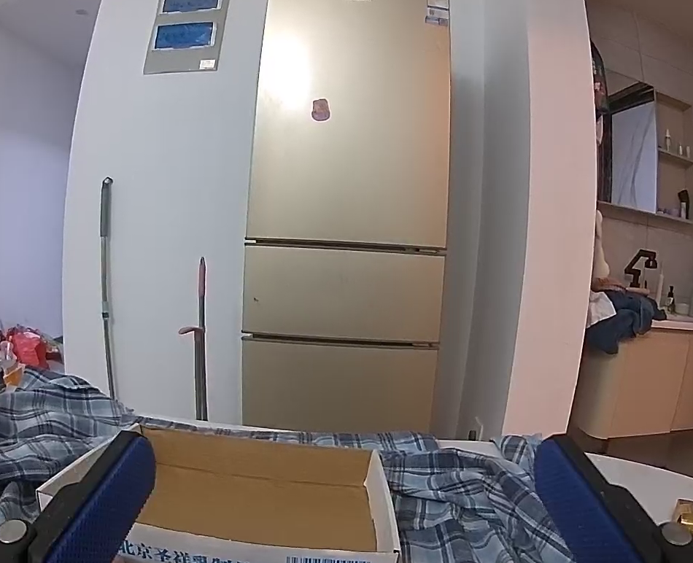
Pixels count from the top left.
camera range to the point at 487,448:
0.51 m.
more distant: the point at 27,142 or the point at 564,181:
The point at 27,142.
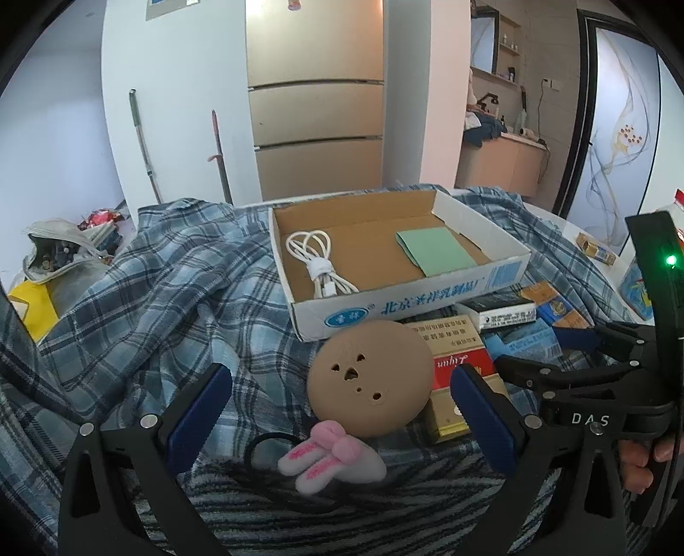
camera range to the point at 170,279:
0.23 m.
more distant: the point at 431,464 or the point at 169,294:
The point at 169,294.
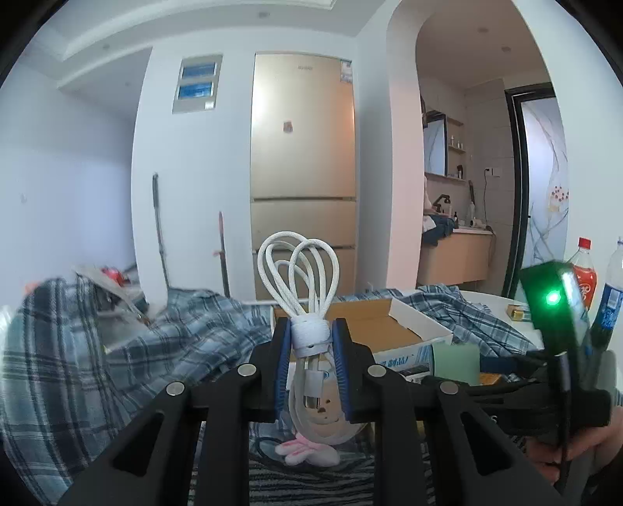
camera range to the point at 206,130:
1.35 m.
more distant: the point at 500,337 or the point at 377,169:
The point at 377,169.
